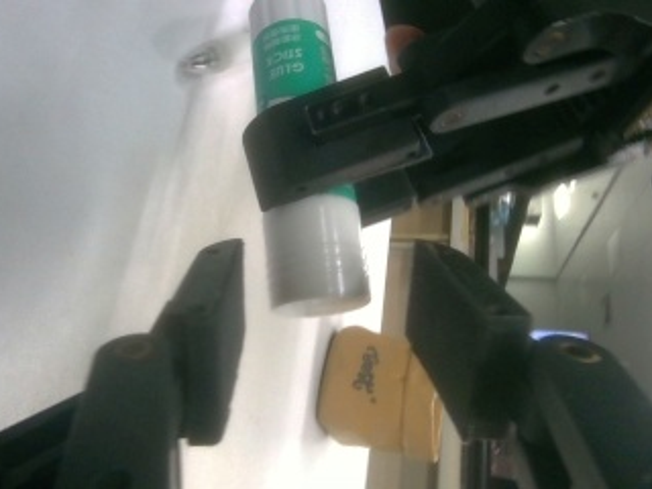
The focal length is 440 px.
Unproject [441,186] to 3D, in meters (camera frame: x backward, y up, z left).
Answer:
(-0.140, 0.018, -0.035)

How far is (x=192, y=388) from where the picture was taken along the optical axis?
7.1cm

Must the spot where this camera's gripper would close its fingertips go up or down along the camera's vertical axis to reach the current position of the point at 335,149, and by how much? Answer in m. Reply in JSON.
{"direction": "up", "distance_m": 0.029}

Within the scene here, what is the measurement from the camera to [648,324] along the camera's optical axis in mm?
3136

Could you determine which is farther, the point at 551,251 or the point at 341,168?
the point at 551,251

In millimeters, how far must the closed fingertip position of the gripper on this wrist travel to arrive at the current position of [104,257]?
60

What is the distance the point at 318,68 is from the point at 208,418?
96 millimetres

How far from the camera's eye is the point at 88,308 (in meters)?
0.113

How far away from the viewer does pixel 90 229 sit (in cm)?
11.3

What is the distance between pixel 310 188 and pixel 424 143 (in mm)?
28

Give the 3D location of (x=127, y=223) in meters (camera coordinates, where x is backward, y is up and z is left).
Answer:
(-0.126, 0.006, 0.059)

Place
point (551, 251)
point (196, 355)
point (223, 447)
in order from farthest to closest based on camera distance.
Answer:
1. point (551, 251)
2. point (223, 447)
3. point (196, 355)

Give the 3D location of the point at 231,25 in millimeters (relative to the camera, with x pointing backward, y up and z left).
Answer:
(-182, 92, 40)

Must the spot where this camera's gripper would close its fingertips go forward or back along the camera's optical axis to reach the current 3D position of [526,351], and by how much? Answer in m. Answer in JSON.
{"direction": "back", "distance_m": 0.040}

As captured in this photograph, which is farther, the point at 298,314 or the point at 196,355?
the point at 298,314

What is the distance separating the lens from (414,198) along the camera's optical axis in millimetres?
135

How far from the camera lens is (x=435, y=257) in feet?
0.300

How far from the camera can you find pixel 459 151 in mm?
141

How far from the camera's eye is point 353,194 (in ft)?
0.392

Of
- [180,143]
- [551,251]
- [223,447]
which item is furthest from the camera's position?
[551,251]

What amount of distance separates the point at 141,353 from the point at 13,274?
0.052 metres

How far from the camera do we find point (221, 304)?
0.075m

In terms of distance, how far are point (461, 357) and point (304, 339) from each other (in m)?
0.206

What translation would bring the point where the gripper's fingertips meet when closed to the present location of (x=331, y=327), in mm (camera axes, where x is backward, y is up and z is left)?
(-219, -55, -4)

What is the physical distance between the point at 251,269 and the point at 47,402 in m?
0.112

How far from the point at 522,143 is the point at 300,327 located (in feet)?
0.563

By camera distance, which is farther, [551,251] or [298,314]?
[551,251]
